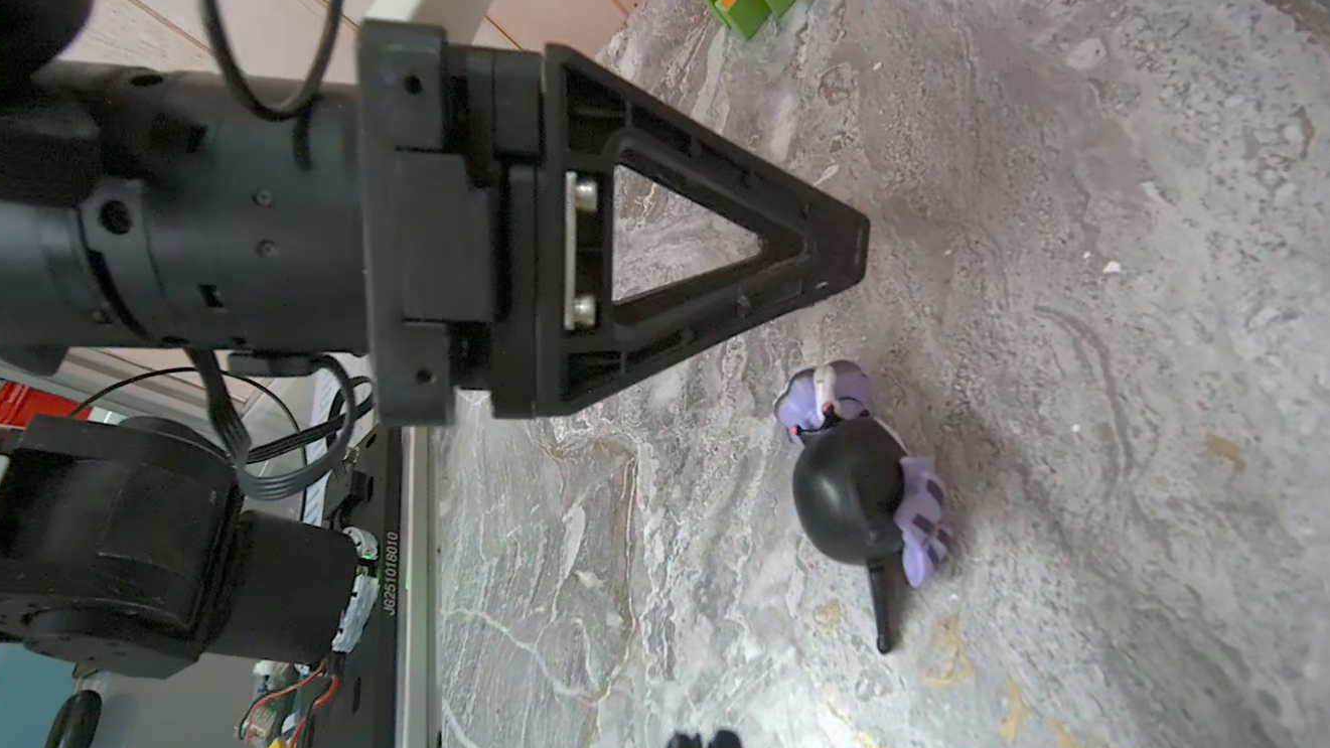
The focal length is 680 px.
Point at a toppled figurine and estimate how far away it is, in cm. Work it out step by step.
Pixel: (865, 488)
Opposite edges: (793, 376), (922, 582)
Apparent size = √((922 − 793)² + (582 − 376)²) = 243 px
True size ≈ 6.0 cm
Distance from the camera = focal length × true size / apparent size = 680 × 6.0 / 243 = 16.8 cm
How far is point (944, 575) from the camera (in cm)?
17.3
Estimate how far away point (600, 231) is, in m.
0.131
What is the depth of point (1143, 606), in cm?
14.4
